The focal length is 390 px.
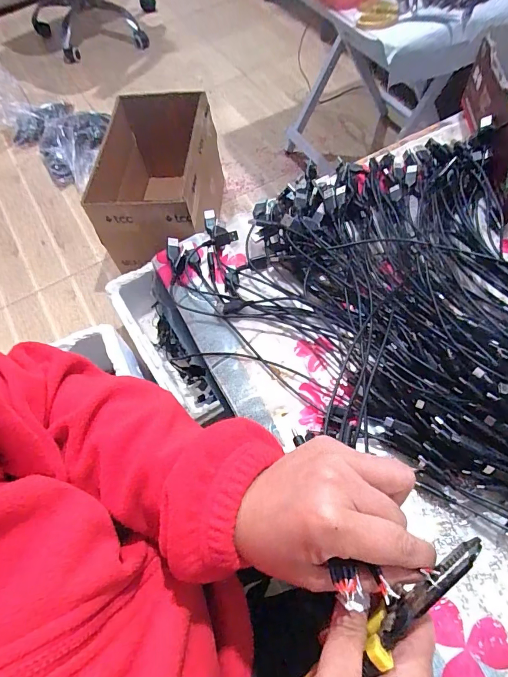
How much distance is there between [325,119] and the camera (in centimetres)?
140.6

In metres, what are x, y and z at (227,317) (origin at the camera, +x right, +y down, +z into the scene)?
(-0.028, -0.020, 0.441)

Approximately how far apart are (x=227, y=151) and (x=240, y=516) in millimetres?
1403

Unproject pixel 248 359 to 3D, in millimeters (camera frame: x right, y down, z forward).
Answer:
(-4, 24, 418)

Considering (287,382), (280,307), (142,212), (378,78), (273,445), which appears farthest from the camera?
(378,78)

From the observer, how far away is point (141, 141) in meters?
1.27

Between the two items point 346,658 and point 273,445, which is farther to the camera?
point 273,445

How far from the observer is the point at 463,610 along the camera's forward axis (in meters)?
0.28

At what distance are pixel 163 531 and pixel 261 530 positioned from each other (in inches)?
2.51

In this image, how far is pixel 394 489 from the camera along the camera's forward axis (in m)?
0.22

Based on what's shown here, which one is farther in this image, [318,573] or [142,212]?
[142,212]

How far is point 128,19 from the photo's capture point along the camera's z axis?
1790 mm

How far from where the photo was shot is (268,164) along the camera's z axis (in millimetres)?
1337

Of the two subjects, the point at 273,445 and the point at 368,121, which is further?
the point at 368,121

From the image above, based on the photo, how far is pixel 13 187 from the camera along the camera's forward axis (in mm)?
1495

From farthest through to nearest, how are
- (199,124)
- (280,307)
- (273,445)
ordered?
(199,124)
(280,307)
(273,445)

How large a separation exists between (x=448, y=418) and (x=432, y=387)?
30mm

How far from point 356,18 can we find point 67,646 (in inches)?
37.73

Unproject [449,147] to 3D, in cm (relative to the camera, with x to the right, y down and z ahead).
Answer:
(24.1, -23.0, 49.0)

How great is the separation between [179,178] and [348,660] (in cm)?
133.9

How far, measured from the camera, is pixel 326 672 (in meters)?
0.18

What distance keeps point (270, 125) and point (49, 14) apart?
1165 mm

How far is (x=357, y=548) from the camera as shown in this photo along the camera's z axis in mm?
186
